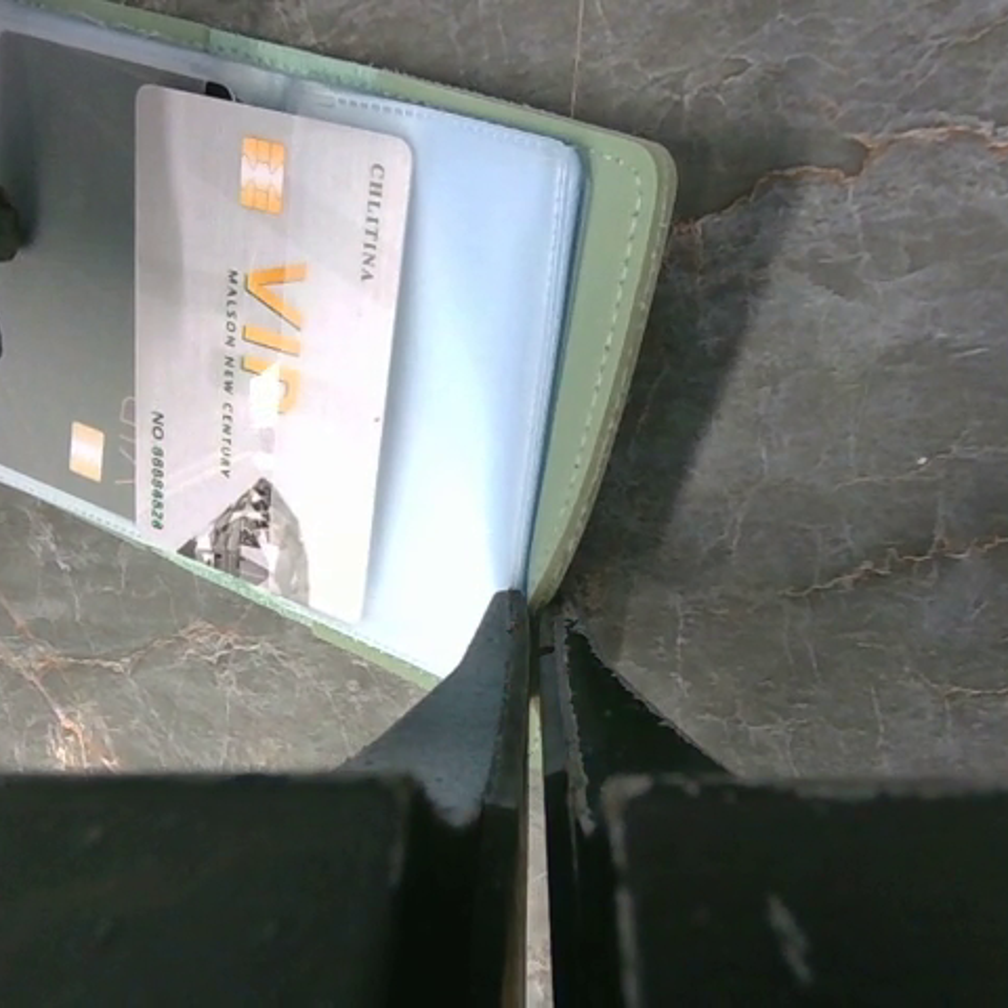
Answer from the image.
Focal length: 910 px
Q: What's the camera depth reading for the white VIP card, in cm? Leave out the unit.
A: 14.9
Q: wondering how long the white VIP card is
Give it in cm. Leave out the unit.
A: 8.4
